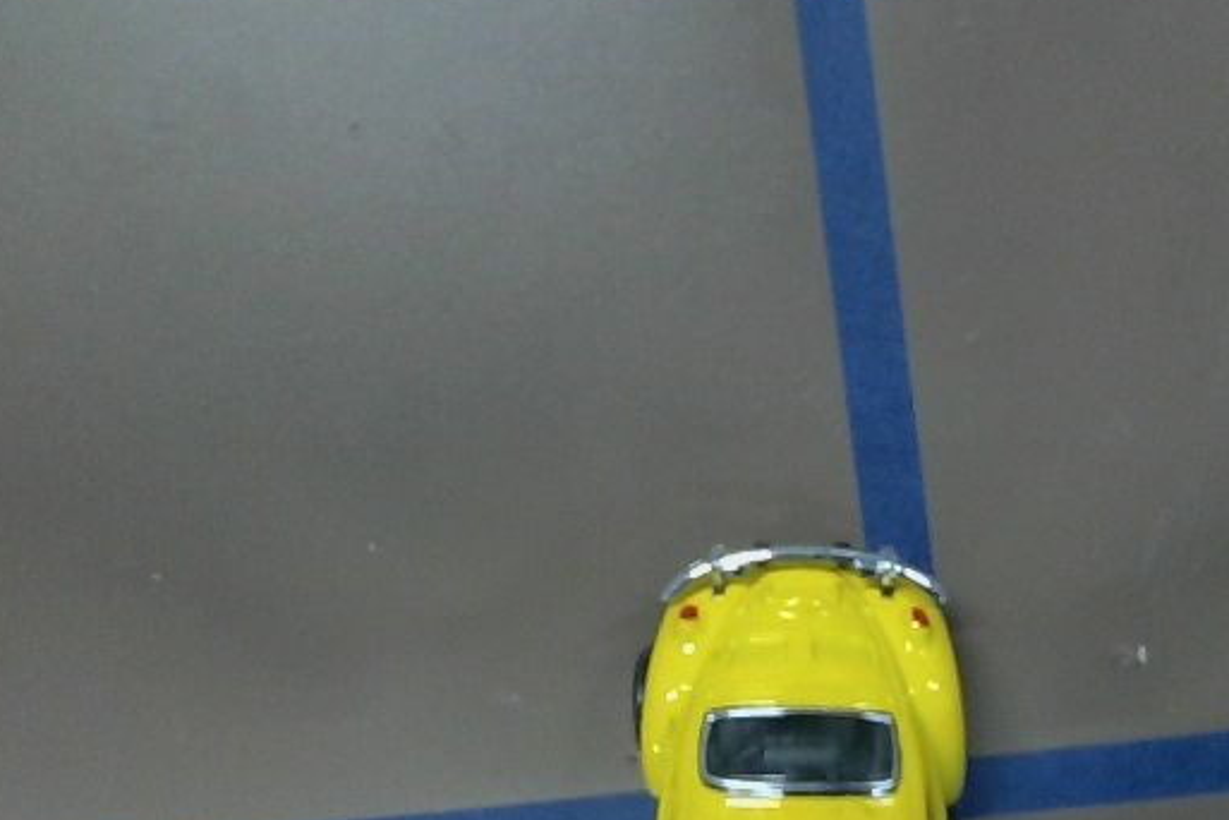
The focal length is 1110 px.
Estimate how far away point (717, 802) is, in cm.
15.1
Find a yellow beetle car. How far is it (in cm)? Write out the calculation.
Position in the image: (798, 686)
Endpoints: (657, 810), (947, 810)
Span in pixels = 947 - 657 = 290 px
Actual span ≈ 4.1 cm
Depth = focal length · actual span / span in pixels = 1110 · 4.1 / 290 = 15.7 cm
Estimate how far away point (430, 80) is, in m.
0.17
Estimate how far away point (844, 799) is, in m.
0.15
